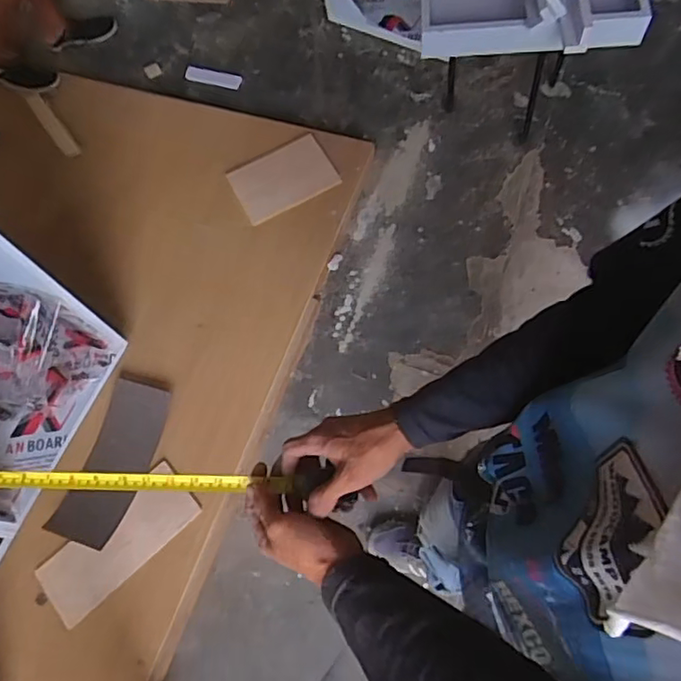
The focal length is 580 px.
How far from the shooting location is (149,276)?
167.3 centimetres

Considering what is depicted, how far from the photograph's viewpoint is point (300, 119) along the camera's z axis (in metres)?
1.829

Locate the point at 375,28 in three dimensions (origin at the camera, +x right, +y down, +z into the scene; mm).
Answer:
(115, -1018, 1905)

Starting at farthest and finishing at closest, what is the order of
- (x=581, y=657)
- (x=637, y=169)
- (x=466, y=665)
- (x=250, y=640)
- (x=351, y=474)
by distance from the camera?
(x=637, y=169)
(x=250, y=640)
(x=351, y=474)
(x=466, y=665)
(x=581, y=657)

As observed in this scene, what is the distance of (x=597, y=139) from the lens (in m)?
1.642

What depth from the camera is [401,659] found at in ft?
1.476

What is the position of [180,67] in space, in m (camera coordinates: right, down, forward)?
(-0.555, -0.946, 2.027)

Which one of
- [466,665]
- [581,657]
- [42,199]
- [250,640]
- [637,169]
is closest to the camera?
[581,657]

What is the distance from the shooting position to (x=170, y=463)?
144.3cm

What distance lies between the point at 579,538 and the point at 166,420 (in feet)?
4.252

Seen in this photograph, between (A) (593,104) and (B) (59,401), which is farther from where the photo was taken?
(A) (593,104)

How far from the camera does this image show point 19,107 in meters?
1.887

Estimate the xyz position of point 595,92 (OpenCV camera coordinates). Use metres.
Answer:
(0.735, -0.715, 1.686)

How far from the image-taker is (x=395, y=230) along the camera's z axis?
5.510ft

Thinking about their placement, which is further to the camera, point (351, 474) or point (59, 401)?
point (59, 401)

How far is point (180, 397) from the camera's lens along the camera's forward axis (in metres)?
1.550

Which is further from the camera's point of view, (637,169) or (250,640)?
(637,169)

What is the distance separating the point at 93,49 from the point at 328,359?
1.430 m

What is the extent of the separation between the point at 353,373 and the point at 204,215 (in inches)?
25.71

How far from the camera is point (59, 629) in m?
1.320

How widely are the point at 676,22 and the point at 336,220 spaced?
1128 millimetres

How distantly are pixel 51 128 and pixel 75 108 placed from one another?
9.9 cm

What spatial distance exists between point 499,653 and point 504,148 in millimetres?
1535
